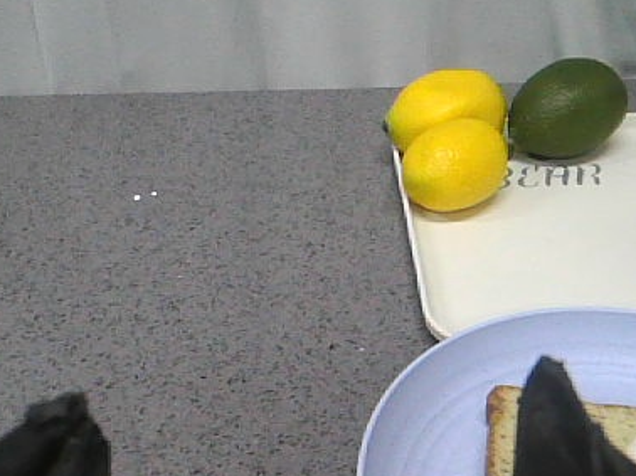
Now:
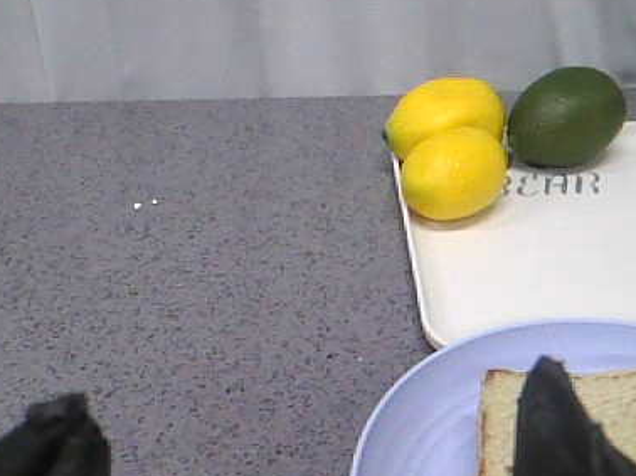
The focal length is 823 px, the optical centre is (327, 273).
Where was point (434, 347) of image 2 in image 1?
[436, 337]
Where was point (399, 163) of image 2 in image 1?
[400, 155]
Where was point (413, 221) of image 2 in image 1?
[413, 212]
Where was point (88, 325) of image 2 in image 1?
[88, 317]
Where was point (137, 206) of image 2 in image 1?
[136, 198]
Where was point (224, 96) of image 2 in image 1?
[224, 89]
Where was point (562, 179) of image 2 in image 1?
[563, 170]
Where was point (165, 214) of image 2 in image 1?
[165, 206]
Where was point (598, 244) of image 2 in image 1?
[600, 235]
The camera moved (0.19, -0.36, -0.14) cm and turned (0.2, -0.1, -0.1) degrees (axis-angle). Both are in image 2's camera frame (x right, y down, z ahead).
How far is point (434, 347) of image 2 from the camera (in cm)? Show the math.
Same point in image 1: (436, 337)
Lens distortion: small
With the camera's turn undone = (436, 337) rotated by (-0.2, 0.1, 0.1) degrees = (437, 340)
Disparity in y = 340 - 347 = -7 px, too small to triangulate
Estimated depth ≈ 42.6 cm
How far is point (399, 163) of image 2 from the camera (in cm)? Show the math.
Same point in image 1: (400, 155)
Lens distortion: small
With the camera's turn undone = (400, 155) rotated by (-0.2, 0.1, 0.1) degrees = (402, 158)
Disparity in y = 158 - 163 = -5 px, too small to triangulate
Estimated depth ≈ 58.5 cm
